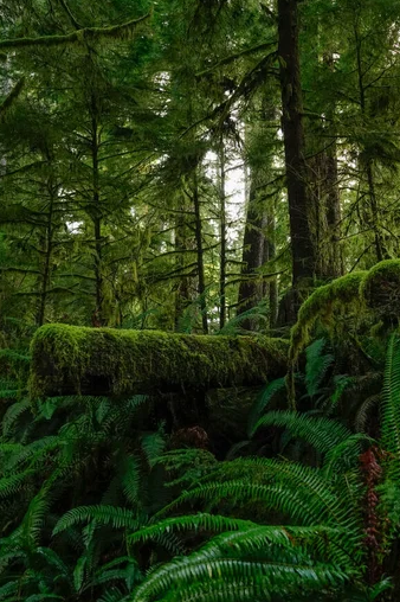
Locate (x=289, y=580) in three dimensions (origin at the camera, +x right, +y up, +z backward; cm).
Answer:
(35, -110, -217)

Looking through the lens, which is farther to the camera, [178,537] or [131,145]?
[131,145]

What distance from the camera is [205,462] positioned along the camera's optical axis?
12.0 feet

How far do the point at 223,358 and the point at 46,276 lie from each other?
203 inches

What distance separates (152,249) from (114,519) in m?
7.86

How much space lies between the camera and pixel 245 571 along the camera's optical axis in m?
2.20

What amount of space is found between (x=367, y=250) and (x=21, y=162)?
31.9 ft

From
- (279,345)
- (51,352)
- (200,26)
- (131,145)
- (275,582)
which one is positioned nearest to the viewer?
(275,582)

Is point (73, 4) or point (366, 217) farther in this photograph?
point (73, 4)

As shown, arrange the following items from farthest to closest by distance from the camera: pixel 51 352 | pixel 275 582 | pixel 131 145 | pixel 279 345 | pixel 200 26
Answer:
pixel 131 145, pixel 200 26, pixel 279 345, pixel 51 352, pixel 275 582

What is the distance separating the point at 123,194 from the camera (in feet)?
29.3

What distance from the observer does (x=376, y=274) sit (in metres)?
3.60

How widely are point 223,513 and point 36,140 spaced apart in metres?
6.95

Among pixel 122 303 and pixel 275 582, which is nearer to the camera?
pixel 275 582

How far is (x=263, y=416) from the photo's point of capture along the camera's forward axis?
4.01 metres

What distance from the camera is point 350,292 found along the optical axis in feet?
12.7

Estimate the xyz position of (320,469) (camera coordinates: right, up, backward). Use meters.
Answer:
(0.70, -0.98, -3.17)

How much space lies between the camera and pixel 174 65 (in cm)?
889

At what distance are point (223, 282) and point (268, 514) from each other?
580 centimetres

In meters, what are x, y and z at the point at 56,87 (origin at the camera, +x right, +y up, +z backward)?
(-2.52, 3.74, -9.51)

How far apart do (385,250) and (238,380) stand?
3.71m

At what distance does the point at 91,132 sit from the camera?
30.6 ft

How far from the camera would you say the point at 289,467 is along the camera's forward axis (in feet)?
9.71
